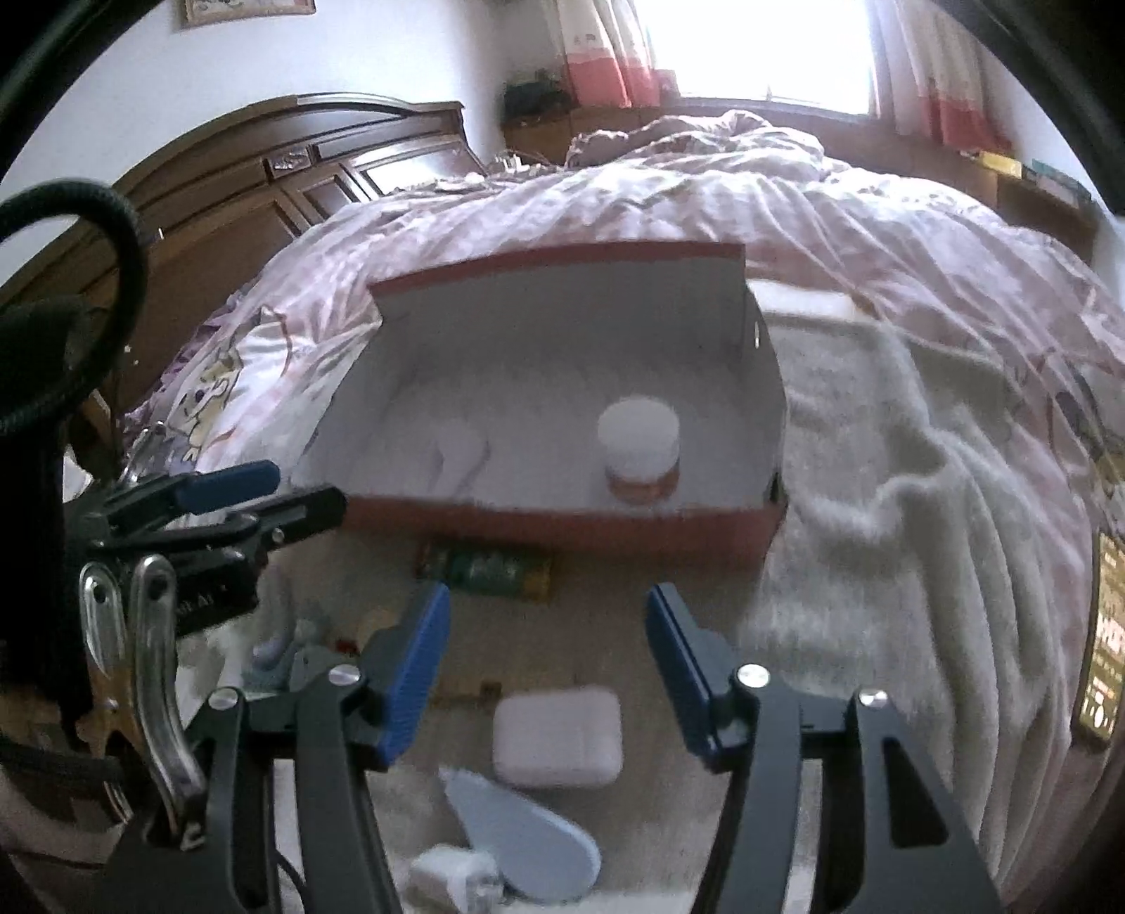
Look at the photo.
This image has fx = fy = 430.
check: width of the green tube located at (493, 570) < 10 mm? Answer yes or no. No
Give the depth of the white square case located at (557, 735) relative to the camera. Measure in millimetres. 151 mm
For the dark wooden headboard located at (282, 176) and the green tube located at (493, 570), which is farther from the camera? The dark wooden headboard
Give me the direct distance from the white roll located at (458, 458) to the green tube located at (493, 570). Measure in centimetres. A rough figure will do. 9 cm
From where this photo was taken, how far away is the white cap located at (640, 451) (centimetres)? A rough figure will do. 19 cm
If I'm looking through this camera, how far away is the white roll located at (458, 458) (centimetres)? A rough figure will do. 27 cm
